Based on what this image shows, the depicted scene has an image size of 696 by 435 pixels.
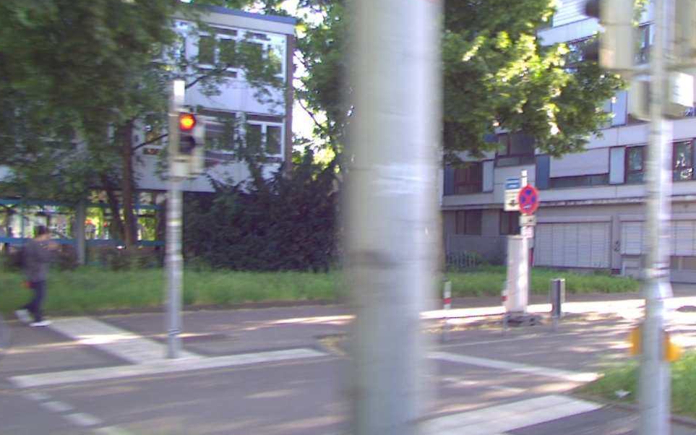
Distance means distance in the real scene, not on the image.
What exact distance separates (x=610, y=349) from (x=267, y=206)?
18.3m

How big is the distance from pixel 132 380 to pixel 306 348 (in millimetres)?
2915

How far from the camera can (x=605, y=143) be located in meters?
35.2

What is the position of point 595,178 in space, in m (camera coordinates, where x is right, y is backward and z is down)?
(12.44, -35.74, -1.87)

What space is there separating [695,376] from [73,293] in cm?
1087

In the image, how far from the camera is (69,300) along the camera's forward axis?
1331 centimetres

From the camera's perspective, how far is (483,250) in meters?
41.2

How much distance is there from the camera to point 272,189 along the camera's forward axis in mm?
31988

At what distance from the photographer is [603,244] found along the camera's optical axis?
34.8 m

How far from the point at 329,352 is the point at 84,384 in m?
3.41

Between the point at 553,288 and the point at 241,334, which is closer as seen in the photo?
the point at 241,334

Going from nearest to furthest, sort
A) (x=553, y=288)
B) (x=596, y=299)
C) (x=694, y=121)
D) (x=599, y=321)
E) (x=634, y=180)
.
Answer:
(x=553, y=288), (x=599, y=321), (x=596, y=299), (x=694, y=121), (x=634, y=180)

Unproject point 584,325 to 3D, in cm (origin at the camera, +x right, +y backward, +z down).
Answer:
(467, -1388, 205)

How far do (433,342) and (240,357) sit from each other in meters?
3.33

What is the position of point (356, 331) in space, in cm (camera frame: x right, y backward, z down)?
(15, -1256, 194)

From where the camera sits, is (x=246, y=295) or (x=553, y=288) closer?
(x=553, y=288)

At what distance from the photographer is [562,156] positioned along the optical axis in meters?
37.1

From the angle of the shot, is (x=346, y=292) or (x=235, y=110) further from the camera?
(x=235, y=110)

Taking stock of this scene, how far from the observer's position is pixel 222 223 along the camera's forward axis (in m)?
26.3

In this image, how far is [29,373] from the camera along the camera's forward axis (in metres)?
7.98

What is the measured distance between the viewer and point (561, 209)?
36999 mm

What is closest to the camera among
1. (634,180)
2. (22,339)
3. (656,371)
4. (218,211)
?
(656,371)

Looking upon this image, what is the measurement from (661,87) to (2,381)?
684 cm
